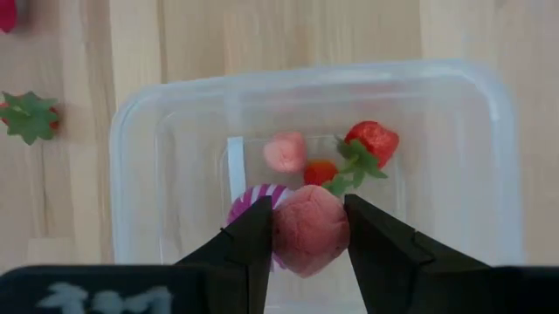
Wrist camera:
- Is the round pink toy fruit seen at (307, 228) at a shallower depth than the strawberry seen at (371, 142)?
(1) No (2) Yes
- 2
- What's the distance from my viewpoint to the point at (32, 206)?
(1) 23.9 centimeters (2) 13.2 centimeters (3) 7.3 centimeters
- 1
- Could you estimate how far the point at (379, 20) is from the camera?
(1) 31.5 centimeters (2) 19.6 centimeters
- 2
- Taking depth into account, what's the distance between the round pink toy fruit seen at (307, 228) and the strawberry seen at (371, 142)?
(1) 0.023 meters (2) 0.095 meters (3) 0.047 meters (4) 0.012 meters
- 2
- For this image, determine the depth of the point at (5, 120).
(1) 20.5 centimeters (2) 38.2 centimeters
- 1
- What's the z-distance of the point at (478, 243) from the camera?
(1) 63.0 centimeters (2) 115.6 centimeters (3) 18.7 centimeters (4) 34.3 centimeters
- 3
